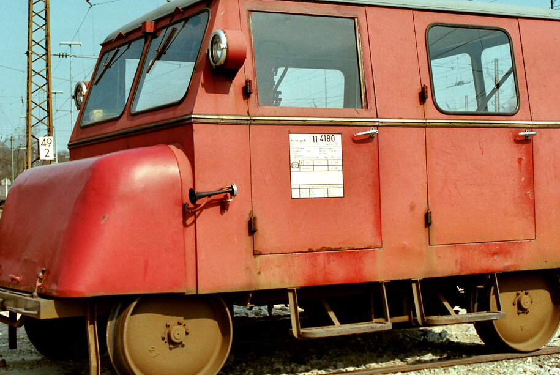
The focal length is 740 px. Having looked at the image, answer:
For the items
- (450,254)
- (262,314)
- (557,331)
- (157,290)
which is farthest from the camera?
(262,314)

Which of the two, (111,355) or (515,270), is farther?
(515,270)

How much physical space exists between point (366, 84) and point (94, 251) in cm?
254

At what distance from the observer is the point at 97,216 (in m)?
5.09

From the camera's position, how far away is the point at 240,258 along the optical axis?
5.43 metres

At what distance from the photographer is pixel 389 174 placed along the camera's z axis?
19.7 feet

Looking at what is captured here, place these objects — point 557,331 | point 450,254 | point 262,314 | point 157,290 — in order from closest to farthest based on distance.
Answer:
1. point 157,290
2. point 450,254
3. point 557,331
4. point 262,314

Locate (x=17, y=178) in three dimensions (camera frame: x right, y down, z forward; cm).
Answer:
(-236, -8, 671)

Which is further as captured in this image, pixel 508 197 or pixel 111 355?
pixel 508 197

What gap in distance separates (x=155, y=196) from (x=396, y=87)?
225 centimetres

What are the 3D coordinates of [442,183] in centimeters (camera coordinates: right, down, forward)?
(138, -3, 627)

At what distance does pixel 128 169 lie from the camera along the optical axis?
518cm

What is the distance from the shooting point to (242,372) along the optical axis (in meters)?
6.18

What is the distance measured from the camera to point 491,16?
675 centimetres

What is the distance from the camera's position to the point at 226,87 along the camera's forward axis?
5500mm

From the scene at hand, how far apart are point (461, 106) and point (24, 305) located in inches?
155

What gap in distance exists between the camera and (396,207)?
605cm

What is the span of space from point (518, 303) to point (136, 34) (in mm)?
4247

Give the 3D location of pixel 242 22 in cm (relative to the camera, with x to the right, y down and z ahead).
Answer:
(-29, -126, 568)

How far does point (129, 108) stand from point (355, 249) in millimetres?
2206

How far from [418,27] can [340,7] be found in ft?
2.56

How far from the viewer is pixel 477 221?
639 centimetres

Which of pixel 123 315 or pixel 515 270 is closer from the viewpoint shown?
pixel 123 315
